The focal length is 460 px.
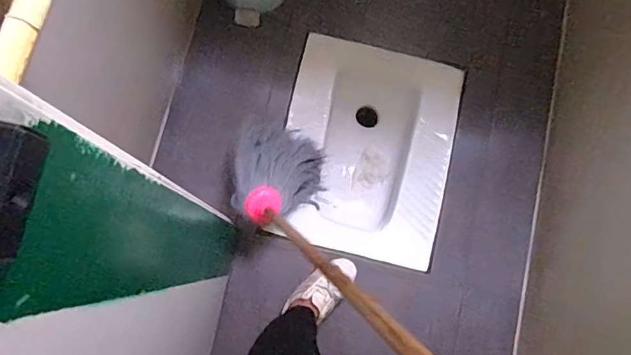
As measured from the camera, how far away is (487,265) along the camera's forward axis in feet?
3.904

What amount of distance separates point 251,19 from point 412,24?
44.1 centimetres

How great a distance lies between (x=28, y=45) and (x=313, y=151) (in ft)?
2.376

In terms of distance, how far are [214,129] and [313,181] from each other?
31.5 cm

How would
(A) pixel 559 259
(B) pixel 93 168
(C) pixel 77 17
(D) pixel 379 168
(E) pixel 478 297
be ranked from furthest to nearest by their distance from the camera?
(D) pixel 379 168, (E) pixel 478 297, (A) pixel 559 259, (C) pixel 77 17, (B) pixel 93 168

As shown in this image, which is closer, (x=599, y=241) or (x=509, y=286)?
(x=599, y=241)

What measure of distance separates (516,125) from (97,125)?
1043mm

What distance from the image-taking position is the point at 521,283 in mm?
1151

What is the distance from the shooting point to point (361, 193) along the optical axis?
131.0 centimetres

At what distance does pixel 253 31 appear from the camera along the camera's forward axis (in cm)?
124.3

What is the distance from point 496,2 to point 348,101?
482 millimetres

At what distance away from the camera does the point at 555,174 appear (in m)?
1.145

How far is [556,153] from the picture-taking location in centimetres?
114.8

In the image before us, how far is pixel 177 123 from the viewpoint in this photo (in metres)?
1.221

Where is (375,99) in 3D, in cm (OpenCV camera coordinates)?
(18.1, -23.5, 138.0)

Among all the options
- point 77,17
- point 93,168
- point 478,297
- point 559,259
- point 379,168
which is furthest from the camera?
point 379,168

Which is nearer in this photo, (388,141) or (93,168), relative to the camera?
(93,168)

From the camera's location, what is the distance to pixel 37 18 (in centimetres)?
52.4

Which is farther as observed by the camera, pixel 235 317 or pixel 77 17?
pixel 235 317

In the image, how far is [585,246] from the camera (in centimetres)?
100.7

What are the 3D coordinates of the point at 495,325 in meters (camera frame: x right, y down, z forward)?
(0.454, 0.374, 1.153)

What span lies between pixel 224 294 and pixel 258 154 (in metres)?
0.348

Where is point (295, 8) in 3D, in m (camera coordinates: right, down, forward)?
(-0.053, -0.462, 1.248)
